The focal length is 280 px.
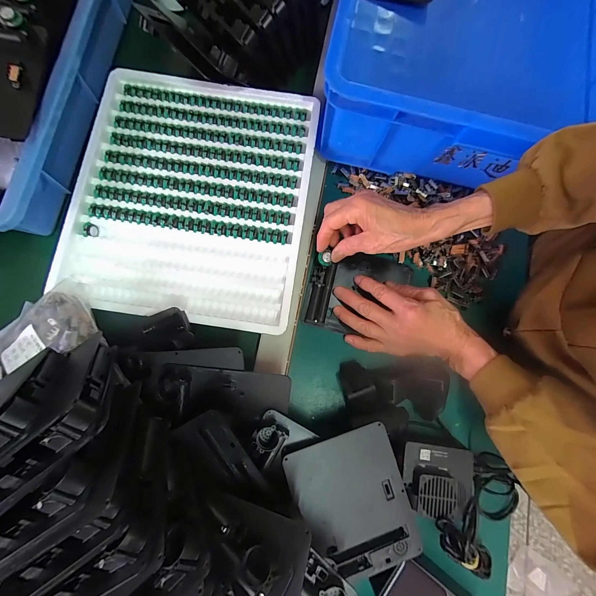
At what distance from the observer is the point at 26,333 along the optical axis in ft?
0.966

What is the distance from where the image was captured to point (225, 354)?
29.1cm

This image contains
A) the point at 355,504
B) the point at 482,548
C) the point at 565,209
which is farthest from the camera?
the point at 482,548

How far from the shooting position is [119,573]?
17.8cm

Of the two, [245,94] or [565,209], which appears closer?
[565,209]

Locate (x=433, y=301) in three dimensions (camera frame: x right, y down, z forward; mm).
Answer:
(157, 4, 329)

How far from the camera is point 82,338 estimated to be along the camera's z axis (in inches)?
11.52

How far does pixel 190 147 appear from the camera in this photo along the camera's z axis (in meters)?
0.376

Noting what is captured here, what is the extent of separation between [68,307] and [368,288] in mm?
336

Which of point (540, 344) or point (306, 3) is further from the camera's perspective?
point (306, 3)

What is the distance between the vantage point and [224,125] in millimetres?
383

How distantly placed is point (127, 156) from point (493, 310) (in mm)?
535

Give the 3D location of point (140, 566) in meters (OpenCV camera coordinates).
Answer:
(-0.098, 0.167, 0.176)

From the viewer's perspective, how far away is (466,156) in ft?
1.161

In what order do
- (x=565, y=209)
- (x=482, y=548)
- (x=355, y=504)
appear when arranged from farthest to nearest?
1. (x=482, y=548)
2. (x=355, y=504)
3. (x=565, y=209)

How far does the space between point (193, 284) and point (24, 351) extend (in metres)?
0.179

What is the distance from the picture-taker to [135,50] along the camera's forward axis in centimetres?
44.3

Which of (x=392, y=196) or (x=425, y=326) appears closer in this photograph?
(x=425, y=326)

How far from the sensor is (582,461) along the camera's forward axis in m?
0.242

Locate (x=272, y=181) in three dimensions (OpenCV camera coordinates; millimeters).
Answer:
(-33, -151, 369)

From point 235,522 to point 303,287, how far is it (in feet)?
0.829

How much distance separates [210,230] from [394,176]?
10.38 inches

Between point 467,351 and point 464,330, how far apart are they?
23 millimetres
